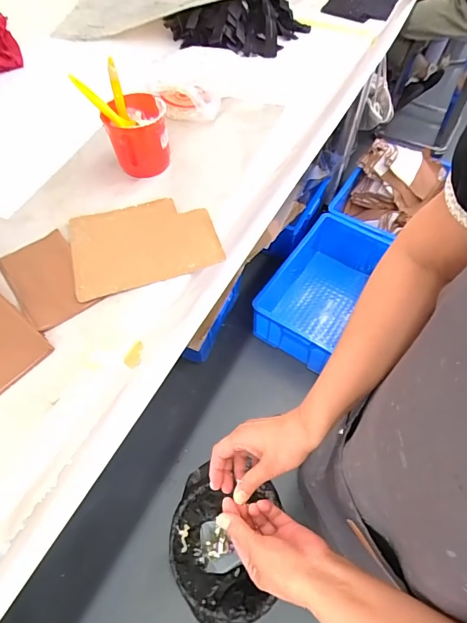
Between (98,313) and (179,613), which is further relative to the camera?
(179,613)

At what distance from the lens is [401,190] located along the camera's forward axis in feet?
5.287

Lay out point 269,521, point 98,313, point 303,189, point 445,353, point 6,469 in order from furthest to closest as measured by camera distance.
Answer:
point 303,189
point 98,313
point 6,469
point 269,521
point 445,353

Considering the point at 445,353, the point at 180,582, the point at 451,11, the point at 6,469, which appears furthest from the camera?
the point at 451,11

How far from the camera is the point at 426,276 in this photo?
13.14 inches

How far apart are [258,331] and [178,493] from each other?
603 mm

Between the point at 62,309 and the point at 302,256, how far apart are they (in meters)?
1.141

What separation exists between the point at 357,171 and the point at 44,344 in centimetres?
148.7

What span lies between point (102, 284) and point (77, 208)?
20.7 cm

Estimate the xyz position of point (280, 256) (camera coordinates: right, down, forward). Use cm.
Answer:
(18.4, -21.2, 149.9)

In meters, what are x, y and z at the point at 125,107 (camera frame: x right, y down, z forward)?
(-0.213, -0.403, 0.762)

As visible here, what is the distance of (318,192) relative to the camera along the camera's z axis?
160.9cm

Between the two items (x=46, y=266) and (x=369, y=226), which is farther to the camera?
(x=369, y=226)

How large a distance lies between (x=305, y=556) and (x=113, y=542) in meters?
0.977

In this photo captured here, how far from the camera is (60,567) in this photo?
1066 millimetres

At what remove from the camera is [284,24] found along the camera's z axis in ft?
3.672

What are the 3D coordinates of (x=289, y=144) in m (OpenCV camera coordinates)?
(0.125, -0.373, 0.861)

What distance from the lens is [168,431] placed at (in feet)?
4.094

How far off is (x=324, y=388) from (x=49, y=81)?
1157 mm

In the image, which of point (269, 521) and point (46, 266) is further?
point (46, 266)

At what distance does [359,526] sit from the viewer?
1.245ft

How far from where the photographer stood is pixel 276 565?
1.149 ft

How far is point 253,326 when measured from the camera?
142.2 cm
